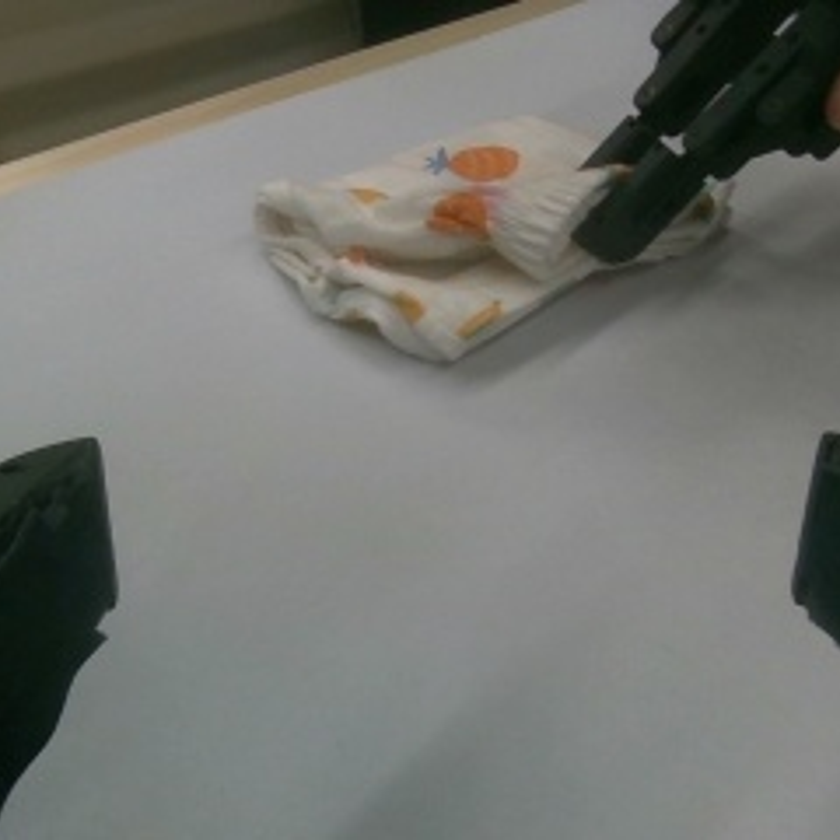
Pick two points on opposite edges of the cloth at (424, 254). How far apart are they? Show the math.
True size ~ 10.3 cm
Edge pixels: (299, 289), (589, 209)
Size in pixels = sqrt((589 - 299)**2 + (289 - 209)**2) = 301 px
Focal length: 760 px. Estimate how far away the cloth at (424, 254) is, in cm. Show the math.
Depth = focal length * true size / size in pixels = 760 * 10.3 / 301 = 26.0 cm
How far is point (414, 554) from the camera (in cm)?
19.1
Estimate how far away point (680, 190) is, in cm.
23.1
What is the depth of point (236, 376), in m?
0.251
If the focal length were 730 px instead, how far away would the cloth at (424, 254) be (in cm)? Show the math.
Depth = focal length * true size / size in pixels = 730 * 10.3 / 301 = 25.0 cm
